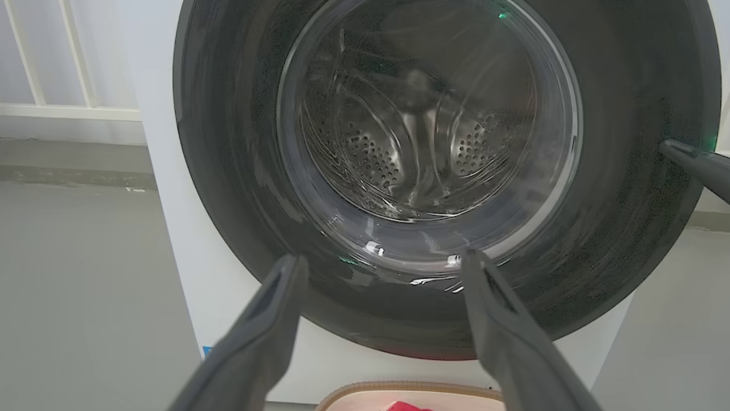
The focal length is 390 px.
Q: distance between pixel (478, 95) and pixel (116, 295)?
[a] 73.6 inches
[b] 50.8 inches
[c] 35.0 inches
[c]
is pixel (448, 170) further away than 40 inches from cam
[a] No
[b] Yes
[a]
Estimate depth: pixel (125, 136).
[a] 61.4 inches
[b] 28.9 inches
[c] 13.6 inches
[a]
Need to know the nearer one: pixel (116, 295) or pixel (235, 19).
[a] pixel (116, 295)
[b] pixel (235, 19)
[b]
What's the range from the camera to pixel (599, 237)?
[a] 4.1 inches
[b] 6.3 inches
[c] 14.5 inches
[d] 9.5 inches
[c]
